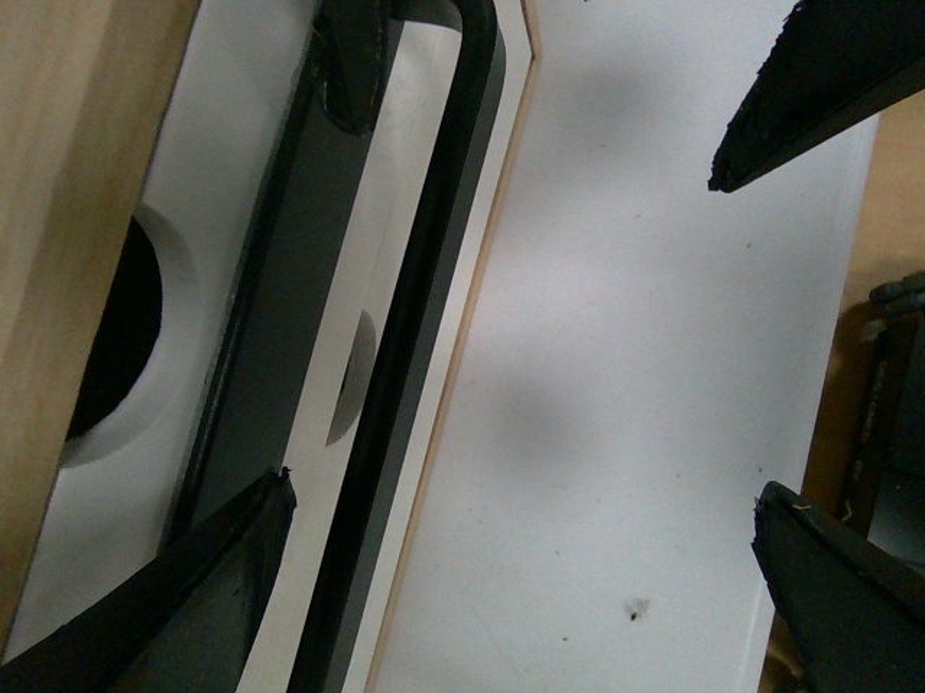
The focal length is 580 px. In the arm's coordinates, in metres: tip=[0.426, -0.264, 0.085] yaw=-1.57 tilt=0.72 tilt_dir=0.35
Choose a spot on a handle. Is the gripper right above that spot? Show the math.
Handle: pixel (419, 332)
Where the gripper would land: (580, 454)
Error right in the image: about -0.019 m
Error up in the image: about 0.026 m
Image right, in the arm's axes = (cos(yaw), sin(yaw)) = (cos(-1.57), sin(-1.57)) = (0.001, -1.000)
Image up, in the arm's axes = (-sin(yaw), cos(yaw)) = (1.000, 0.001)
Move = error right * image right + error up * image up = -0.019 * (0.001, -1.000) + 0.026 * (1.000, 0.001) = (0.026, 0.019) m
Goal = tip + move = (0.426, -0.264) + (0.026, 0.019) = (0.452, -0.245) m
Length of the move = sqrt(0.026^2 + 0.019^2) = 0.032 m
Lined up (within 0.02 m)? 0.032 >= 0.02, so no
